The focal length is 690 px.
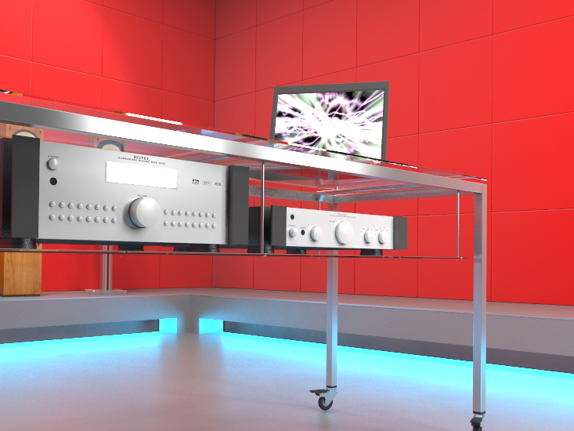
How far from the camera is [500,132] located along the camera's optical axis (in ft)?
12.6

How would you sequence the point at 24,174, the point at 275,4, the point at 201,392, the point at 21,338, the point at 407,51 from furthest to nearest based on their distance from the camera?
1. the point at 275,4
2. the point at 407,51
3. the point at 21,338
4. the point at 201,392
5. the point at 24,174

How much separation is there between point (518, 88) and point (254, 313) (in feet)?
6.39

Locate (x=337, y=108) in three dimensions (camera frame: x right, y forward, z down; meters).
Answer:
(0.14, 1.98, -0.30)

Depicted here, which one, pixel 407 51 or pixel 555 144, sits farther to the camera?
pixel 407 51

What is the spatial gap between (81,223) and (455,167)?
10.7 ft

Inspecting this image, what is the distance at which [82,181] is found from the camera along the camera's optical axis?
1.07 metres

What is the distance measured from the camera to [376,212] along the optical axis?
444 centimetres

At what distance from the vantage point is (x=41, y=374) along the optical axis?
2.83 m

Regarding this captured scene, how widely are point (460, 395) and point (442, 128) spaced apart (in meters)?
2.10

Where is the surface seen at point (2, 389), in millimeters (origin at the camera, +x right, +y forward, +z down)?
(-1009, 2489, 620)

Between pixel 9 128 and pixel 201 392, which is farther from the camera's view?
pixel 201 392

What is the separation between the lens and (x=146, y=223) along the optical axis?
1.12m

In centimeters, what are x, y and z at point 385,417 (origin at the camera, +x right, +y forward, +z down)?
(30, 205, 61)

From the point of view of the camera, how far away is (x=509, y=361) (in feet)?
10.1

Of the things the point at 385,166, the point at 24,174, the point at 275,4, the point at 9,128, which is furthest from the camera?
the point at 275,4

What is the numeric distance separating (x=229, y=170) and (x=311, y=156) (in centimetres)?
18

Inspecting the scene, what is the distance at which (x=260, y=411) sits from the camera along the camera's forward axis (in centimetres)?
213

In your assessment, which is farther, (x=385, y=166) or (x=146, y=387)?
(x=146, y=387)

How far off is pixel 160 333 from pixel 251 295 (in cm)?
63

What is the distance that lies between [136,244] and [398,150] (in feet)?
10.3

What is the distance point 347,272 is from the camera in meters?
4.59

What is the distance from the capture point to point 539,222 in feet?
11.9
